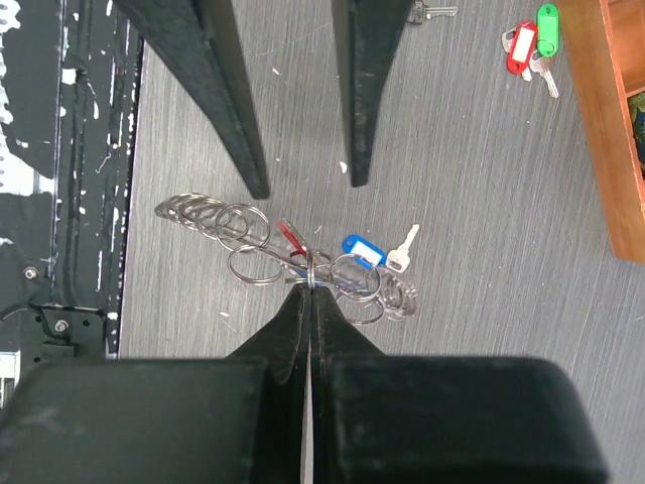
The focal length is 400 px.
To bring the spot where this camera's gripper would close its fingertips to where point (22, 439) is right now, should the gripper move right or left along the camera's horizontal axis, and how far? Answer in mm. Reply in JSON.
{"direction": "left", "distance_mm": 21}

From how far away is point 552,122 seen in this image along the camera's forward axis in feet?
1.334

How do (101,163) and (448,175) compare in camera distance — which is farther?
(448,175)

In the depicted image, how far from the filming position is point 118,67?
13.37 inches

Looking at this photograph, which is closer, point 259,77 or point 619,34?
point 259,77

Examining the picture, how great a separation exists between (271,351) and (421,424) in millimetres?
57

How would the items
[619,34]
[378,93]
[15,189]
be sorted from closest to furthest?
1. [378,93]
2. [15,189]
3. [619,34]

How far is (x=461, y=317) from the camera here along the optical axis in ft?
1.408

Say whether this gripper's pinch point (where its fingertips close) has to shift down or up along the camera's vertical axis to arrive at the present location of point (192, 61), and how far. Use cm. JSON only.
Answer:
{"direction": "up", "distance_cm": 6.5}

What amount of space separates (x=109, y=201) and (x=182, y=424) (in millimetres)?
377

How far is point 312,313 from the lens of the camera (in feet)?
0.371

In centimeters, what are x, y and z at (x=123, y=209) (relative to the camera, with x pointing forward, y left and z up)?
(36.0, 17.7, 3.4)

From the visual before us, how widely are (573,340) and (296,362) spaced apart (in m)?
0.492

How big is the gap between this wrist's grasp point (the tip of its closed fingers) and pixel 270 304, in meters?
0.254

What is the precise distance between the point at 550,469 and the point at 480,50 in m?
0.434

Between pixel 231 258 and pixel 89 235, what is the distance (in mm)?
130

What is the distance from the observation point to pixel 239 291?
389mm

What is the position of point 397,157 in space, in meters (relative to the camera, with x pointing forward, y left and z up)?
(0.390, -0.079, 0.087)

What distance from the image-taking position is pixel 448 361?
0.114ft

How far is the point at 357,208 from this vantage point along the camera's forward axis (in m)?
0.392

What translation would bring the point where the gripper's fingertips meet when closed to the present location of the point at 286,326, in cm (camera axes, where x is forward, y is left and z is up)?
(-4.8, 0.6, -0.2)

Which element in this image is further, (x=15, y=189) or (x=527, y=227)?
(x=527, y=227)

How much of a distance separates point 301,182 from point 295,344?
30.3cm

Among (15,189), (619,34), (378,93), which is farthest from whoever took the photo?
(619,34)

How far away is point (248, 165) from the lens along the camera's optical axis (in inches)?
5.16

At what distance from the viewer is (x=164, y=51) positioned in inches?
3.85

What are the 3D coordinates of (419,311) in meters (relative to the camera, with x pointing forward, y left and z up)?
(0.421, -0.109, -0.069)
